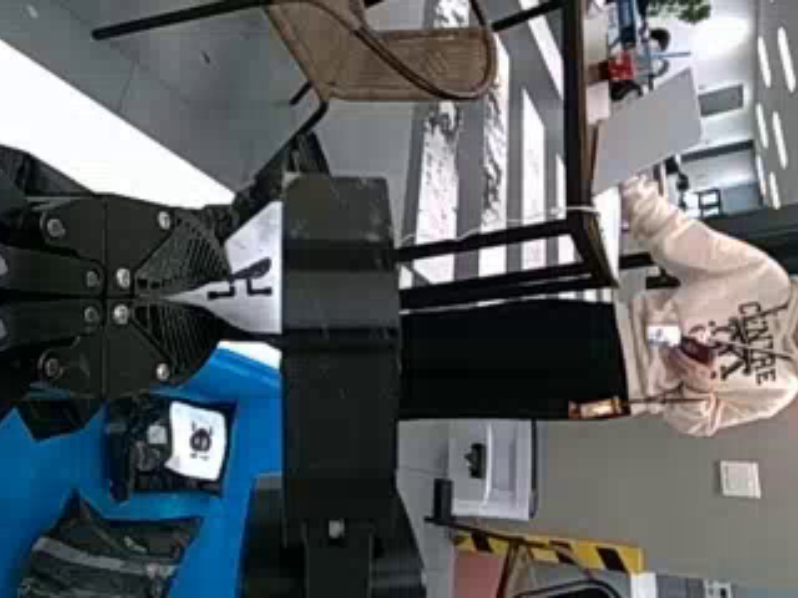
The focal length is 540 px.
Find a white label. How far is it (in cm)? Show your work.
Position in the image: (198, 427)
Opposite edges: (194, 476), (200, 409)
Size in the image = √((200 − 194)² + (476 − 409)²) = 67 px
True size ≈ 5.3 cm
Distance from the camera = focal length × true size / size in the image = 540 × 5.3 / 67 = 42.7 cm
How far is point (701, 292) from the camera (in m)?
1.52
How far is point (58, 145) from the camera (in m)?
0.41
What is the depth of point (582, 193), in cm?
122.0
